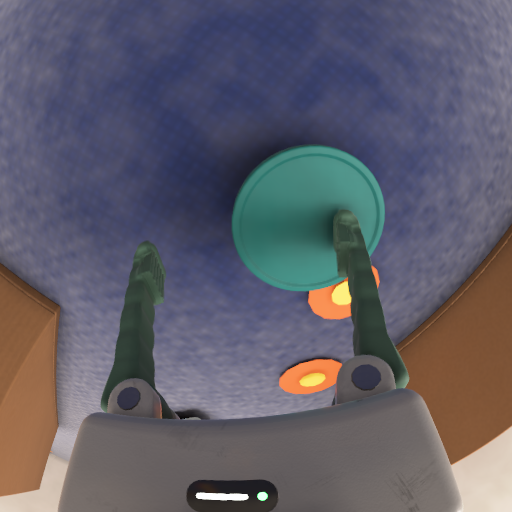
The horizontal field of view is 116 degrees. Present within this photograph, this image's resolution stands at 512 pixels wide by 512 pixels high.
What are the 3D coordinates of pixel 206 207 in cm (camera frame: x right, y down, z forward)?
(-4.5, -4.4, 22.4)

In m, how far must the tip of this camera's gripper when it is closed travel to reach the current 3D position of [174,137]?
0.111

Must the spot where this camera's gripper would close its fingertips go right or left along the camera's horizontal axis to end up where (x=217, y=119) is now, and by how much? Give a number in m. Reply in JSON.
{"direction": "left", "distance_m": 0.024}

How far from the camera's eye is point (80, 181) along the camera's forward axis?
7.86 inches

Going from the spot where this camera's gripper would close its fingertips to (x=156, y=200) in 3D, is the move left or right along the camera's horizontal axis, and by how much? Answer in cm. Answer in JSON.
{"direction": "left", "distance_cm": 8.5}

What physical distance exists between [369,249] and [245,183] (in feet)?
0.355

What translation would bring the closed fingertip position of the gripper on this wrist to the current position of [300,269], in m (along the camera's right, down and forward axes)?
(0.042, 0.019, 0.016)

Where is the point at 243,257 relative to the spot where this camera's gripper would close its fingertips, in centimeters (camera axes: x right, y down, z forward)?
(-0.1, 1.0, 0.6)

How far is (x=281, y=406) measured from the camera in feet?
1.418

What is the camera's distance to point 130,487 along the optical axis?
35 millimetres

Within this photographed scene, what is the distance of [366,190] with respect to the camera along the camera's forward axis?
0.161 metres

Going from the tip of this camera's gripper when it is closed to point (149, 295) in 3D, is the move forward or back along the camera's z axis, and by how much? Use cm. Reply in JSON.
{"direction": "back", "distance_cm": 3.5}

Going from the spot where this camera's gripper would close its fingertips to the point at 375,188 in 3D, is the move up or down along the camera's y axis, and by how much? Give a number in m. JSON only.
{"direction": "up", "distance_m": 0.039}

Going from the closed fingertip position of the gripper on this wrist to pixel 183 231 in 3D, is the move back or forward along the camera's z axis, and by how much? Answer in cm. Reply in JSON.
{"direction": "forward", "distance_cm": 5.9}

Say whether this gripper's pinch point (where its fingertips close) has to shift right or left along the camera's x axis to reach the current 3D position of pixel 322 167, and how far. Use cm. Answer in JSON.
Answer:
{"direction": "right", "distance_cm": 5.1}

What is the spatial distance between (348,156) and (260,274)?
0.348 ft

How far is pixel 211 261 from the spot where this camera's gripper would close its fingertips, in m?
0.087

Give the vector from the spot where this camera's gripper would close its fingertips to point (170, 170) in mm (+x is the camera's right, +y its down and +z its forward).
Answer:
(-67, -67, 28)

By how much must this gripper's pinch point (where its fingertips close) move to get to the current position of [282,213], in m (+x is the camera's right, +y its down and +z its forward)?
(0.026, -0.020, -0.008)

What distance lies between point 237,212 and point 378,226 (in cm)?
10.5
